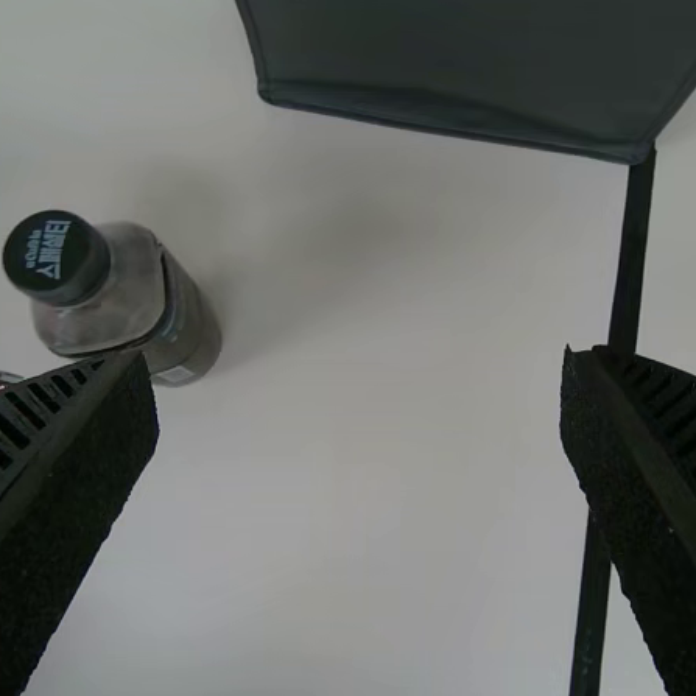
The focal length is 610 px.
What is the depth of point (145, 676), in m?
0.356
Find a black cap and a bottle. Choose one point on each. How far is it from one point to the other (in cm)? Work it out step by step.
Black cap: pixel (55, 257), depth ~ 25.4 cm
Bottle: pixel (108, 288), depth ~ 27.5 cm
Difference in the image plane ~ 1.7 cm
Depth difference = 27.5 - 25.4 = 2.1 cm
Distance = sqrt(difference in the image plane**2 + depth difference**2) = sqrt(1.7**2 + 2.1**2) = 2.7 cm
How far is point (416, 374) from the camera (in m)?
0.410
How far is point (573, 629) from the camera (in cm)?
36.9
